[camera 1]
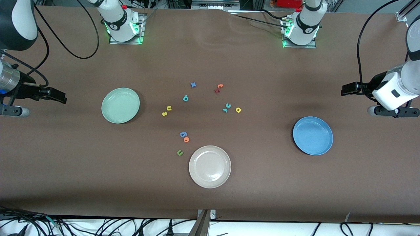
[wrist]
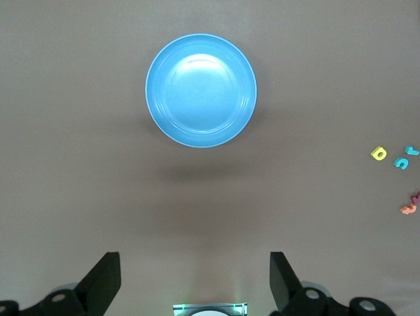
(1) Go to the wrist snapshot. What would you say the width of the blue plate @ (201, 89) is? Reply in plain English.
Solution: Maybe 19.8 cm.
